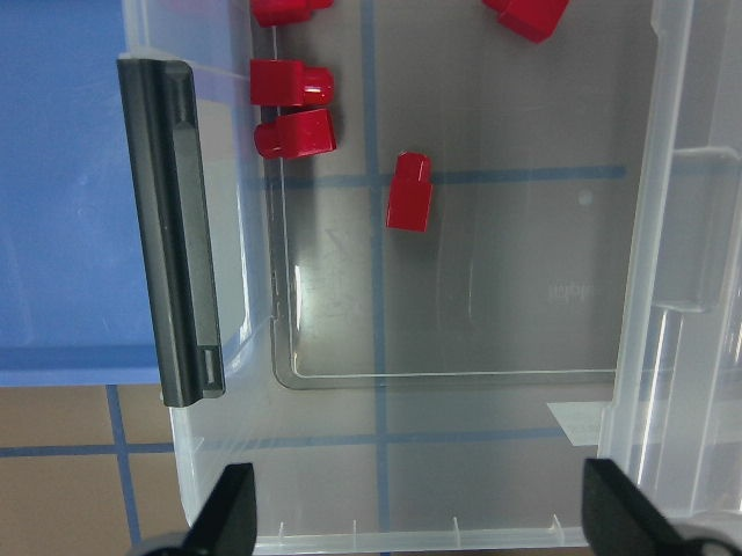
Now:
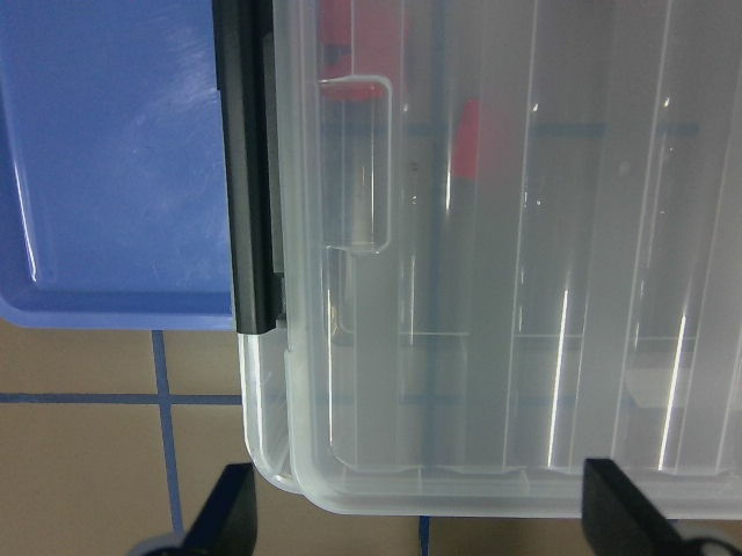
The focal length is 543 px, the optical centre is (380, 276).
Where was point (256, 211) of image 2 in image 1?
[176, 290]
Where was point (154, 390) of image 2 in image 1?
[111, 441]
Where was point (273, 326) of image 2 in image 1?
[199, 396]
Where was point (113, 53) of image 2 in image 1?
[52, 118]
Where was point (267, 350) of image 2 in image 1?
[195, 420]
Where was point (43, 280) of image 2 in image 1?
out of view
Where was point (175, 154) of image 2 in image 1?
[119, 212]
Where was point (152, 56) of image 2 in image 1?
[91, 119]
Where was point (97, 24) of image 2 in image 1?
[36, 91]
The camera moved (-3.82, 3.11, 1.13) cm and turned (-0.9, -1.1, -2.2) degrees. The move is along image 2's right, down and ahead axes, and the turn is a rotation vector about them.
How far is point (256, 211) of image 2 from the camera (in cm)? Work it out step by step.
Same point in image 1: (176, 290)
Lens distortion: small
With the camera's turn undone = (176, 290) rotated by (0.9, 1.1, 2.2) degrees = (188, 274)
Parallax in x = 188 - 256 = -68 px
Pixels from centre = 188 - 380 = -192 px
Depth = (focal length * move right - pixels from centre * move ahead) / parallax = (543 * (-3.82) - (-192) * 1.13) / (-68) = (-2074.26 - (-216.96)) / (-68) = -1857.3 / (-68) = 27.3 cm
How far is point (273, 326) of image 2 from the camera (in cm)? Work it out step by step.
Same point in image 1: (199, 396)
Lens distortion: small
With the camera's turn undone = (199, 396) rotated by (0.9, 1.1, 2.2) degrees = (207, 380)
Parallax in x = 207 - 273 = -66 px
Pixels from centre = 207 - 380 = -173 px
Depth = (focal length * move right - pixels from centre * move ahead) / parallax = (543 * (-3.82) - (-173) * 1.13) / (-66) = (-2074.26 - (-195.49)) / (-66) = -1878.77 / (-66) = 28.5 cm
